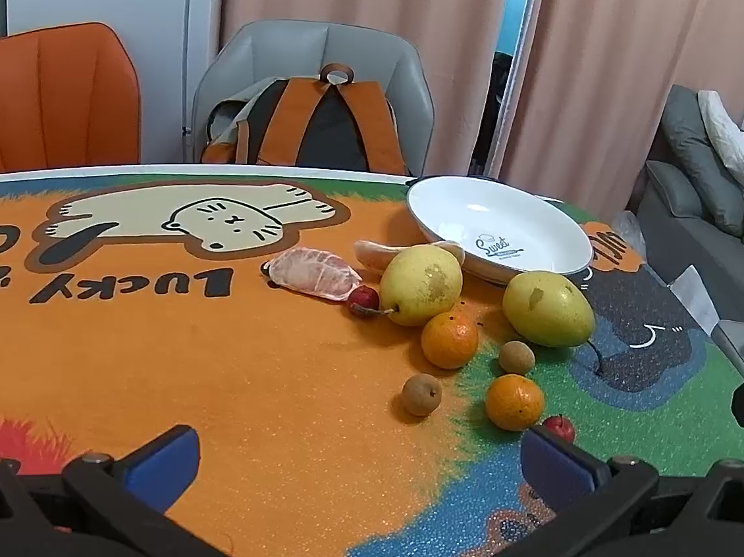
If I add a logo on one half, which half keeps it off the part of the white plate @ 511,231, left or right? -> left
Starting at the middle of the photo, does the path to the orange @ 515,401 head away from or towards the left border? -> away from
